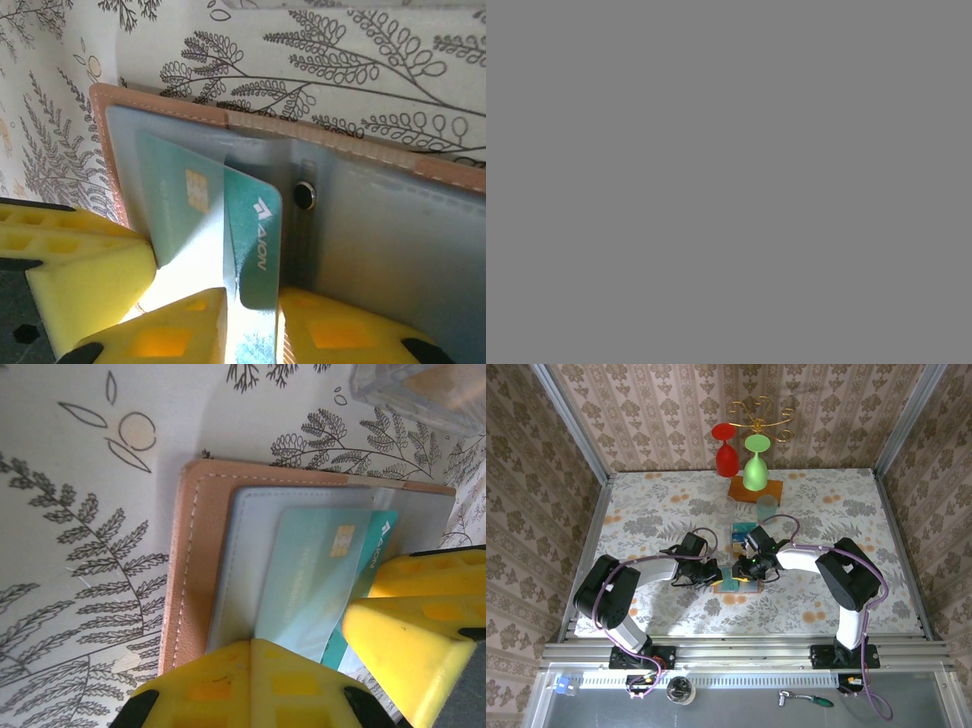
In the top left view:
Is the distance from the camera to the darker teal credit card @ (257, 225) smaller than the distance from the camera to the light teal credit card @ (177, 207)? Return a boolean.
true
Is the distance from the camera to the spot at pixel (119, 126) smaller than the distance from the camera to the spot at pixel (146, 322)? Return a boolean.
false
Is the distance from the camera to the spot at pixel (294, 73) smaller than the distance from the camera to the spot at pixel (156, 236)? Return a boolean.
true
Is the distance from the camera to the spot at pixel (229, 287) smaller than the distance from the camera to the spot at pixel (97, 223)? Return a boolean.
true
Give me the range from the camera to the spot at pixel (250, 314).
about 101 mm
